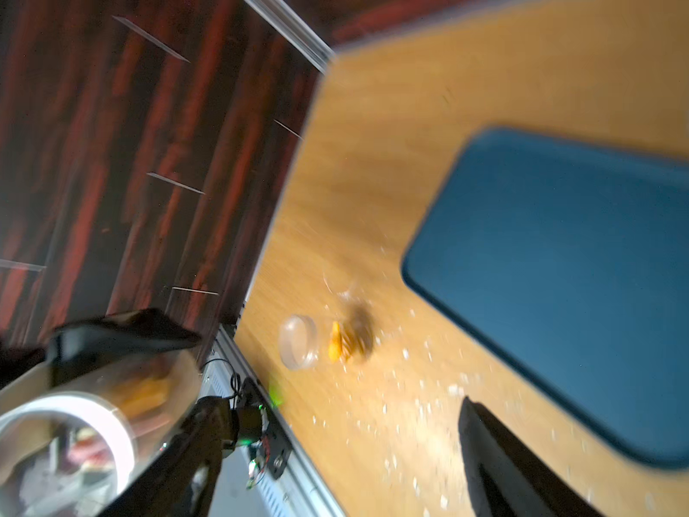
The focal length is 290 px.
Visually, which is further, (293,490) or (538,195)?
(293,490)

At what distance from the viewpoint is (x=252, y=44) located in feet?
2.15

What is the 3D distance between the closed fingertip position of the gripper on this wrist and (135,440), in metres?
0.10

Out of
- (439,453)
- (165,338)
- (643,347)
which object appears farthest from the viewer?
(439,453)

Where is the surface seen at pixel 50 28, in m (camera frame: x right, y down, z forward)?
(-0.483, -0.351, 0.459)

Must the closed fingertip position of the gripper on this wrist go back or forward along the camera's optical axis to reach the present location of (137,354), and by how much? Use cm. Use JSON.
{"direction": "forward", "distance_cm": 10.6}

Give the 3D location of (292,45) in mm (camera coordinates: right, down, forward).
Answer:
(-130, -492, 711)

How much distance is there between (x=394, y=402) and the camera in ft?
1.30

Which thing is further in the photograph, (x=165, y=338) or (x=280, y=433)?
(x=280, y=433)

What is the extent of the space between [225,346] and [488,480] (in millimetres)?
779

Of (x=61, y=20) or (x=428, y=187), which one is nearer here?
(x=428, y=187)

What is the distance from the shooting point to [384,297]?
44.3cm

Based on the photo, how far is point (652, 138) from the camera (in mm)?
271

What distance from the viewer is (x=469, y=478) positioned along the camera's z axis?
0.09 m

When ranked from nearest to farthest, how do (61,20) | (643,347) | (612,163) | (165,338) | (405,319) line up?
(165,338)
(643,347)
(612,163)
(405,319)
(61,20)

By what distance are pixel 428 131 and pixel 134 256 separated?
2.116ft

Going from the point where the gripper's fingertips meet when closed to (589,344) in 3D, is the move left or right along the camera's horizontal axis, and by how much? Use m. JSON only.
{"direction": "right", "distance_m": 0.226}

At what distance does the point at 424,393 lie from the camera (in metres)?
0.37

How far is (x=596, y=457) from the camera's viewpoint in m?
0.26

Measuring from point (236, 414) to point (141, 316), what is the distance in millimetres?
376

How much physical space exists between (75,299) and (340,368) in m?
0.56

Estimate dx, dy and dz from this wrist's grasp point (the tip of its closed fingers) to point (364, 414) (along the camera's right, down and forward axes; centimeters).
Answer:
(3.1, 16.4, 33.2)

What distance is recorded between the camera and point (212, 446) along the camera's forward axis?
8.9cm

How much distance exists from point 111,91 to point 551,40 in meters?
0.71

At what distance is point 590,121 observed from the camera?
306mm

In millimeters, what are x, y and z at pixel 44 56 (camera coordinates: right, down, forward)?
(-498, -311, 463)

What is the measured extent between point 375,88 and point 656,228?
460 millimetres
